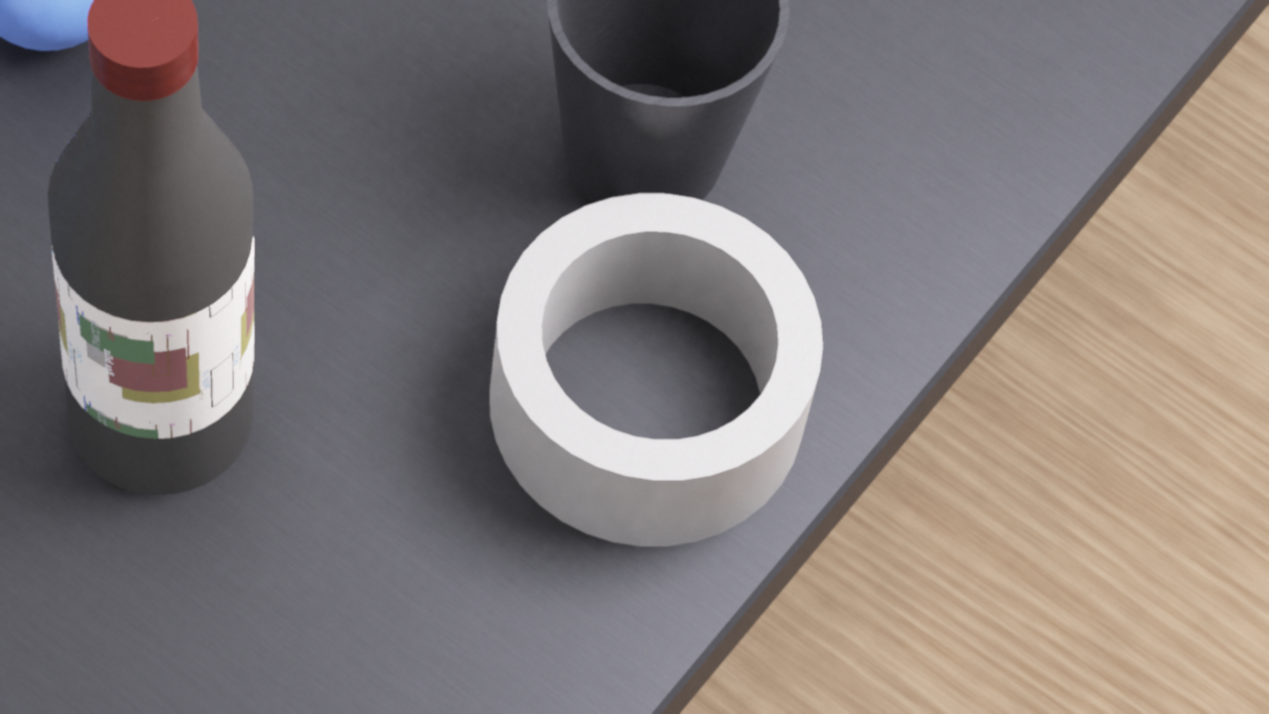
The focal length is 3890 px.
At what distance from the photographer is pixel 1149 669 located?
2.026 meters

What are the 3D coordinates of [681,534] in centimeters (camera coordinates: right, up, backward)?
(1.5, -5.7, -124.9)

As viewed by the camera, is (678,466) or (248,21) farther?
(248,21)

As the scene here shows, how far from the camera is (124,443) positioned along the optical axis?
1.220 m

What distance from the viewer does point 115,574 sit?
48.59 inches

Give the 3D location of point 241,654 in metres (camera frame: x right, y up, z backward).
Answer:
(-0.124, -0.094, -1.225)

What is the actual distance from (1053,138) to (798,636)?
71.3 cm

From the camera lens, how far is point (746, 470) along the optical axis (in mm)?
1225

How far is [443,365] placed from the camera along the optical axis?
128.0cm

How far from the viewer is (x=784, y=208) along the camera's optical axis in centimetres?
132.0

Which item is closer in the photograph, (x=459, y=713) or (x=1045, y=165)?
(x=459, y=713)

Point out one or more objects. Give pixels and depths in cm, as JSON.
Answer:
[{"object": "cup", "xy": [658, 62], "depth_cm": 132.5}, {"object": "bottle", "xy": [153, 261], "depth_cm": 112.2}]

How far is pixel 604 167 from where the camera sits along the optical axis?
1.283 meters

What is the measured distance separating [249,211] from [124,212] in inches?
1.75

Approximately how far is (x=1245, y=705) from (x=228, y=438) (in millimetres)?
915

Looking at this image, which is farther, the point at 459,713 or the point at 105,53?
the point at 459,713

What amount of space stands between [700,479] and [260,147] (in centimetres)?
20.8

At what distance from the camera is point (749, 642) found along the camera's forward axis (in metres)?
2.014
